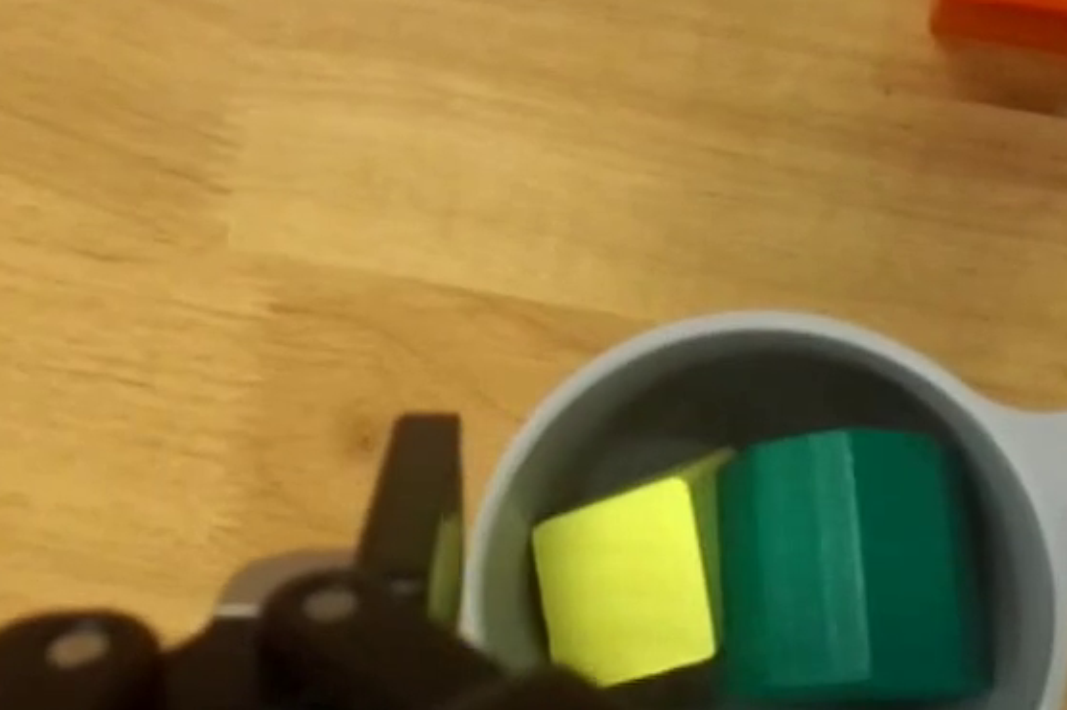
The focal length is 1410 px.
The physical width of the green block at pixel (851, 605) comes out to 38 millimetres.
Width-wise, the yellow block at pixel (630, 547) comes in at 30 millimetres.
The green block at pixel (851, 605) lies at a distance from the yellow block at pixel (630, 547) of about 37 millimetres.
